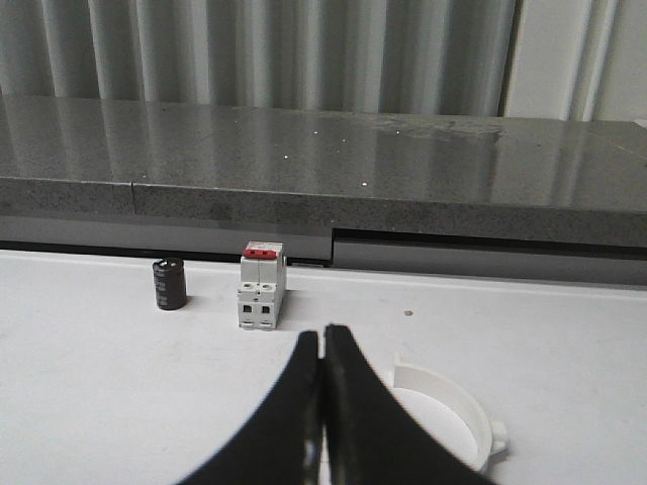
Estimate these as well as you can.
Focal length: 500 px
max dimension of the small dark cylinder at (167, 270) ... 5.1 cm
the small dark cylinder at (167, 270) range from camera ... 48.6 cm
